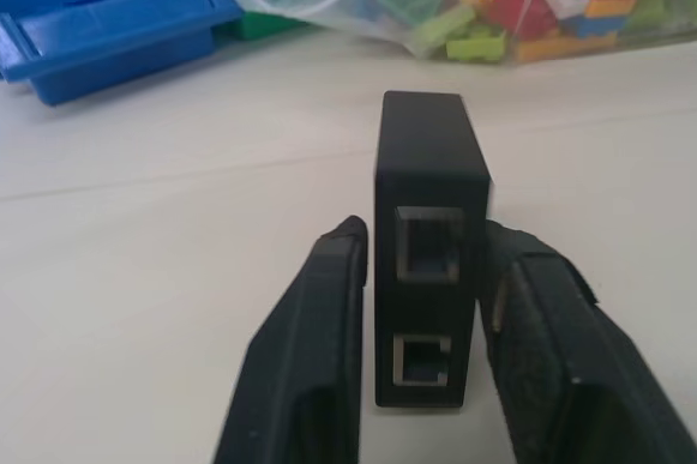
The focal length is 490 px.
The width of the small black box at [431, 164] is 1.9 centimeters.
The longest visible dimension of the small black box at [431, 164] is 7.1 centimeters.
